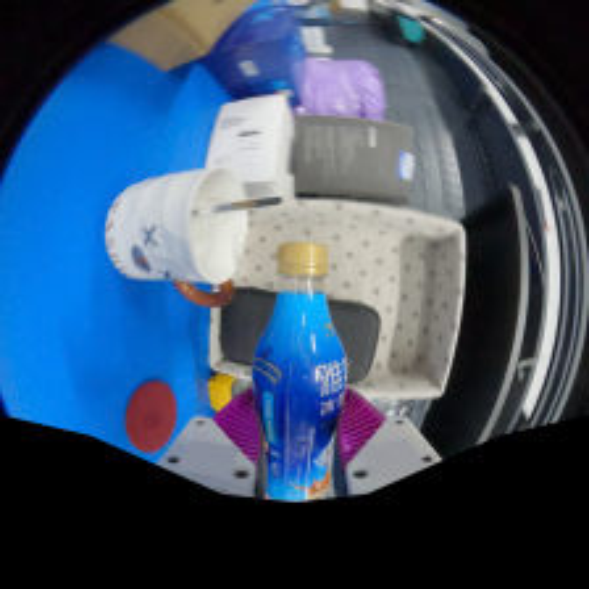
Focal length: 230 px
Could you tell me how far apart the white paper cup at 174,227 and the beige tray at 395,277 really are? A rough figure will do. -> 32 cm
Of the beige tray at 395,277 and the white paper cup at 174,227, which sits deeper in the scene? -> The beige tray
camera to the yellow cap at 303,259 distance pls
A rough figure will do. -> 10 cm
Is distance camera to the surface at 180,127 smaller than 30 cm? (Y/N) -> Y
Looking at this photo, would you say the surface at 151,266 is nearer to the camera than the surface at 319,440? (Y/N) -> N
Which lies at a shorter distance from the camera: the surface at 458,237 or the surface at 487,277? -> The surface at 458,237
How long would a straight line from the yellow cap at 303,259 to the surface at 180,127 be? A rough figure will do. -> 22 cm
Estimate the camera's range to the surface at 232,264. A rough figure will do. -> 17 cm
